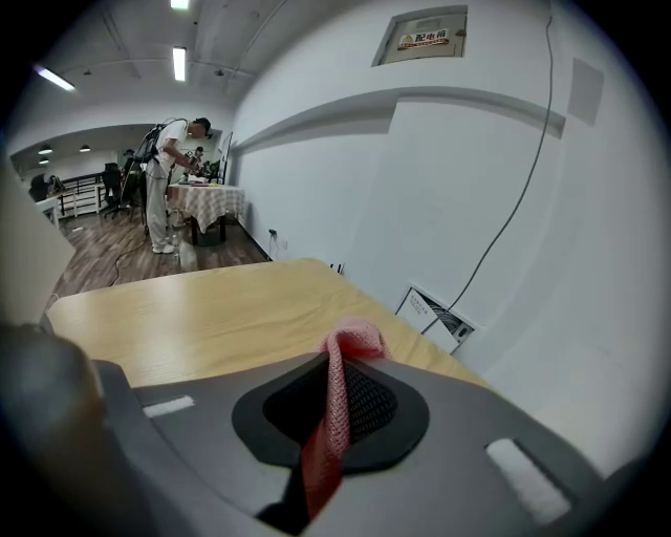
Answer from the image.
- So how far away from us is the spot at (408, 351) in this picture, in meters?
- about 0.216 meters
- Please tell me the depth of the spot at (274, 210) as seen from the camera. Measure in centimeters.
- about 150.8 centimeters
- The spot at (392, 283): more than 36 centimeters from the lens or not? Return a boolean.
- true
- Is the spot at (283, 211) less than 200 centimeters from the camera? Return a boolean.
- true
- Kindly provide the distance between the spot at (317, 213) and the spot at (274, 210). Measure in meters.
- about 0.717 meters
